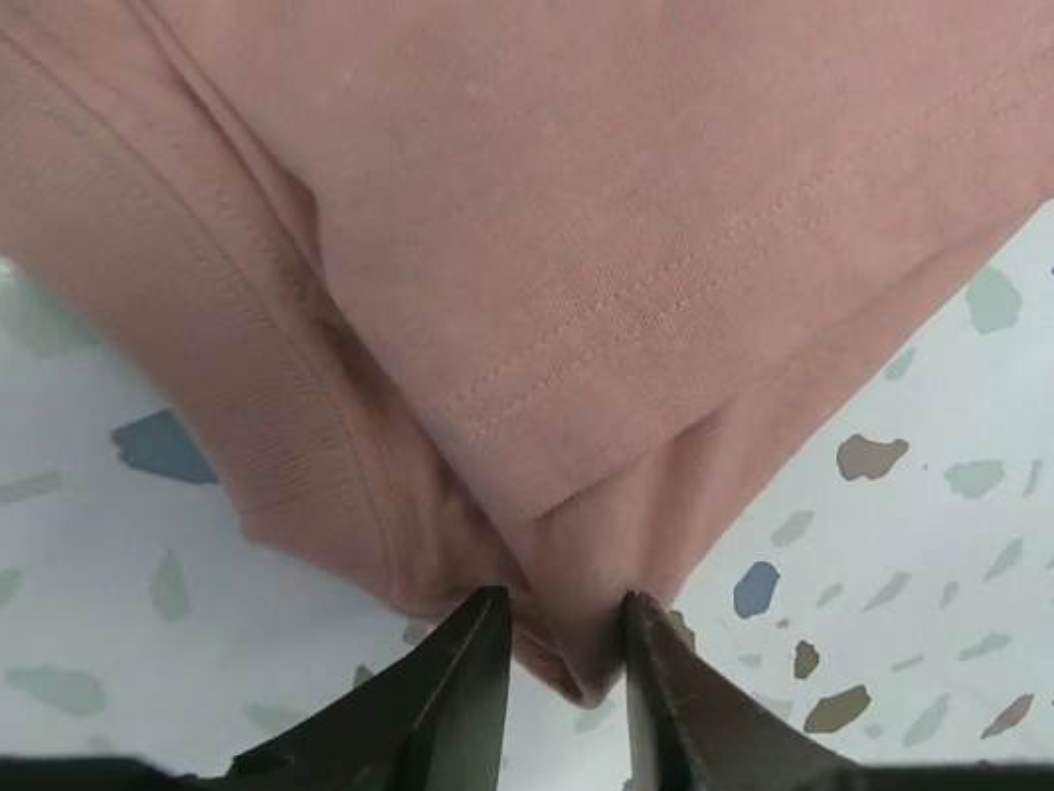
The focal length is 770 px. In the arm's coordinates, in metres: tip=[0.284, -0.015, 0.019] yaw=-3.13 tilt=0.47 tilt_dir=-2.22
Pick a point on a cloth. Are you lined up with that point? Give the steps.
Cloth: at (497, 287)
Spot straight below the gripper: (565, 604)
Gap right in the image ≈ -0.010 m
Gap up in the image ≈ 0.062 m
Image right, in the arm's axes = (cos(yaw), sin(yaw)) = (cos(-3.13), sin(-3.13)) = (-1.000, -0.012)
Image up, in the arm's axes = (-sin(yaw), cos(yaw)) = (0.012, -1.000)
Move = gap right × image right + gap up × image up = -0.010 × (-1.000, -0.012) + 0.062 × (0.012, -1.000) = (0.011, -0.062) m
New position = tip + move = (0.284, -0.015) + (0.011, -0.062) = (0.295, -0.077) m
Distance to move = √(0.011² + (-0.062)²) = 0.063 m
Lined up (within 0.02 m)? 0.063 ≥ 0.02, so no
